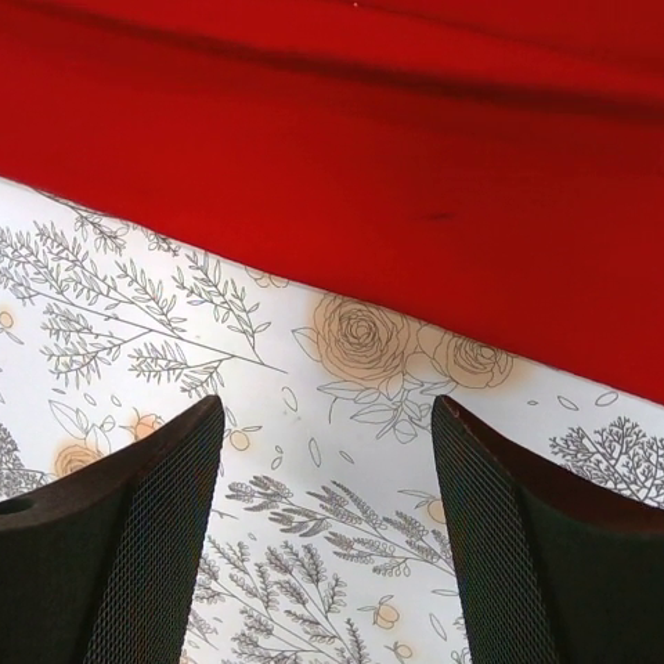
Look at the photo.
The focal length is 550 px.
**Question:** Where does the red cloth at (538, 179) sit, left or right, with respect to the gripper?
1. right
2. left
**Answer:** 1.

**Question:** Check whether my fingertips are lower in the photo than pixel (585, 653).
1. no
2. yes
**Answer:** 1.

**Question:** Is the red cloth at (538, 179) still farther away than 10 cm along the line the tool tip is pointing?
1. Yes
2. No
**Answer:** 2.

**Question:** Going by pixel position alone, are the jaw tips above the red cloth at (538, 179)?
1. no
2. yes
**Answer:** 1.

